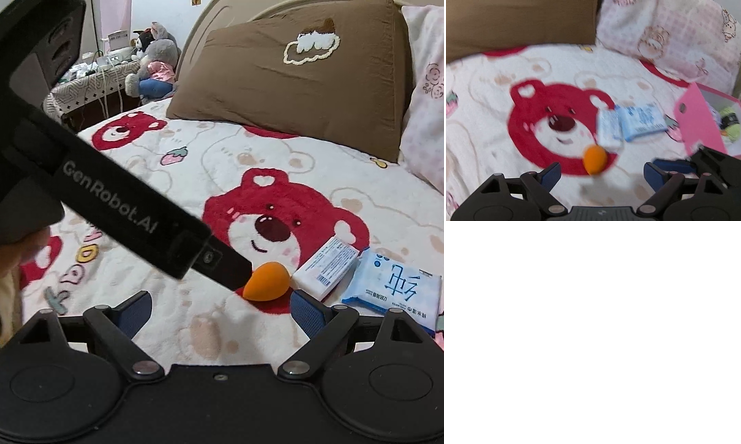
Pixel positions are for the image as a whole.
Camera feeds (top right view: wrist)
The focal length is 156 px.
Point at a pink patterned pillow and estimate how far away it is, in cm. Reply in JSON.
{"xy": [672, 35], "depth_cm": 41.1}
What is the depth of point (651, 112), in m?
0.35
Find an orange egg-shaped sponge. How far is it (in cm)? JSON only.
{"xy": [595, 160], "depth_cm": 25.1}
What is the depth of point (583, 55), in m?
0.41
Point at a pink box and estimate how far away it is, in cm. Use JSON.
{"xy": [696, 120], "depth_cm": 31.1}
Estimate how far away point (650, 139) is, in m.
0.34
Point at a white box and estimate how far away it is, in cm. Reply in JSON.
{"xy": [610, 129], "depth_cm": 29.9}
